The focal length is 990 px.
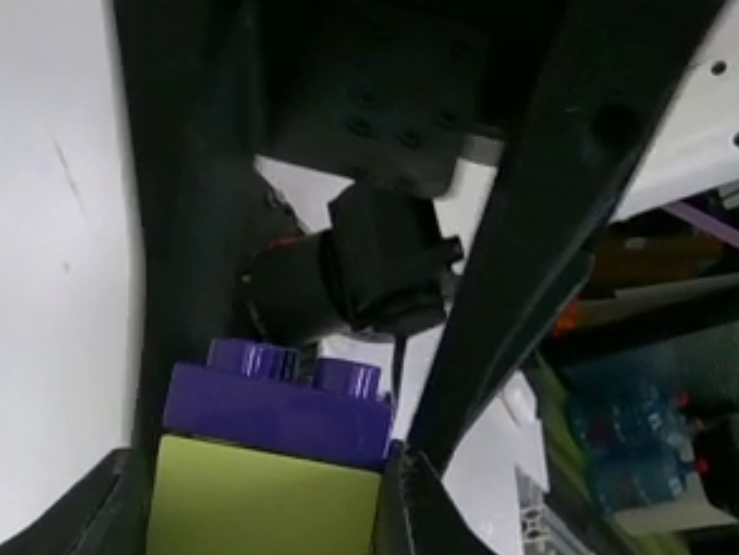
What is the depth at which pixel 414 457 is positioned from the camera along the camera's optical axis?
136mm

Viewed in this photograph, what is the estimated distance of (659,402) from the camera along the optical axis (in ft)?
14.419

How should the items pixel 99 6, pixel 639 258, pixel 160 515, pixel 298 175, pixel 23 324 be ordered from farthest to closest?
pixel 639 258 > pixel 298 175 > pixel 99 6 > pixel 23 324 > pixel 160 515

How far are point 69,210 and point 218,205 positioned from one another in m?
0.360

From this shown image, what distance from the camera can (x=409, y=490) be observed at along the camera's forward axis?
0.395ft

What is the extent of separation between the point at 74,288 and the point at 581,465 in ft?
13.456

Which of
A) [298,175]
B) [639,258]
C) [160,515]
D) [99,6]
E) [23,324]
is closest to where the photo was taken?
[160,515]

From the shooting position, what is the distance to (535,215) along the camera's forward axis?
0.145 m

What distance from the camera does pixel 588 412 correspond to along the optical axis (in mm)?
4456

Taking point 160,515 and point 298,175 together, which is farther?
point 298,175

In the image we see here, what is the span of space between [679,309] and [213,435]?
4.418 metres

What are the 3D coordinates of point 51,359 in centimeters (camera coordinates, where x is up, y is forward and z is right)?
(-3.8, 44.6, -14.7)

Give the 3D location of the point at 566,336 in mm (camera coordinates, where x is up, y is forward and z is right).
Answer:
(-270, 4477, 859)

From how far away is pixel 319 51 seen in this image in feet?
0.576

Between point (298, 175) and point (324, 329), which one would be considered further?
point (298, 175)

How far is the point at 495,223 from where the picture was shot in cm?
14.6

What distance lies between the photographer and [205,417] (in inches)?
5.40

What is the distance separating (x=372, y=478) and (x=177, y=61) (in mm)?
65

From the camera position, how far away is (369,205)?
54.8 cm

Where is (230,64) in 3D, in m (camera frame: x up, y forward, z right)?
(0.031, 0.148, -0.021)

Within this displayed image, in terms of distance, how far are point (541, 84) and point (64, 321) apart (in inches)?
14.46

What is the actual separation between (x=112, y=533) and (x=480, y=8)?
98 mm

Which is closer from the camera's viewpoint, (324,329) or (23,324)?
(23,324)
